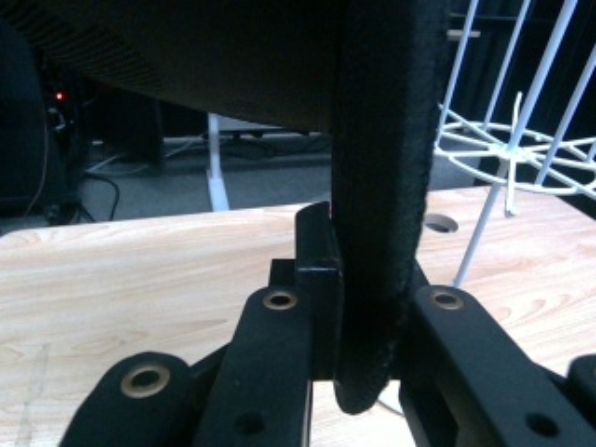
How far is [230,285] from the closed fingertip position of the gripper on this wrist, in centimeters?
32.1

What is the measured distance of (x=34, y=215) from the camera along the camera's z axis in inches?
54.30

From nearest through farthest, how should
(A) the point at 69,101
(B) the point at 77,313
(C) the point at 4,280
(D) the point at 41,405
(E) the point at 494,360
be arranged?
(E) the point at 494,360, (D) the point at 41,405, (B) the point at 77,313, (C) the point at 4,280, (A) the point at 69,101

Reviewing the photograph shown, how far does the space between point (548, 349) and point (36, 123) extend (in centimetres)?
139.3

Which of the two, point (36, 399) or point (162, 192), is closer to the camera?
point (36, 399)

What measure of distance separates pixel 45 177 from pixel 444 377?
151.9 cm

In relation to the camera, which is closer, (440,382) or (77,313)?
(440,382)

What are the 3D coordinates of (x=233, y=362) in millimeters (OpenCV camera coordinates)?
(-10, 21, 60)

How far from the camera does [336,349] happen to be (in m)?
0.080

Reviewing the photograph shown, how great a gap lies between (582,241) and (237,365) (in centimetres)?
62.8

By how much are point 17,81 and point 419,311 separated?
1.425m

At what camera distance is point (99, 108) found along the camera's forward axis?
1.721 metres

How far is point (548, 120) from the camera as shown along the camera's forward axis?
130.6 cm

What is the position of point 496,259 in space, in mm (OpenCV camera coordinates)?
(244, 45, 493)

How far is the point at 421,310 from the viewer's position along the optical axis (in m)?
0.074

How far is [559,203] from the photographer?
0.632 meters

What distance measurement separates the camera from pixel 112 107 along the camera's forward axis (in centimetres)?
164.5

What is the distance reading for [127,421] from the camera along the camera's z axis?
5.1cm

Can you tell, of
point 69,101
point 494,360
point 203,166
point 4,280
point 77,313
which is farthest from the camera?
point 203,166

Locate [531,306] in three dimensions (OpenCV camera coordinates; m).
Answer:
(0.251, 0.089, 0.429)

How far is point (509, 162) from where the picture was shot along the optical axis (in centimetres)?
24.2

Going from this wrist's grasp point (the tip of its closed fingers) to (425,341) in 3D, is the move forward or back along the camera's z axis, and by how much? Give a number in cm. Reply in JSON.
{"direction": "back", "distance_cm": 4.2}

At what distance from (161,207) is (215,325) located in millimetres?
1299

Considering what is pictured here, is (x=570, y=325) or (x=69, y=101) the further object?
(x=69, y=101)

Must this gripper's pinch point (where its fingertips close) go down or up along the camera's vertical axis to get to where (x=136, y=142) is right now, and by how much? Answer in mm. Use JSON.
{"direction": "up", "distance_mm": 329}

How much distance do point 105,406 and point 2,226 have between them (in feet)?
5.214

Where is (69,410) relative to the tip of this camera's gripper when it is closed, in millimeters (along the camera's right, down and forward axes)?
(-178, 131, 181)
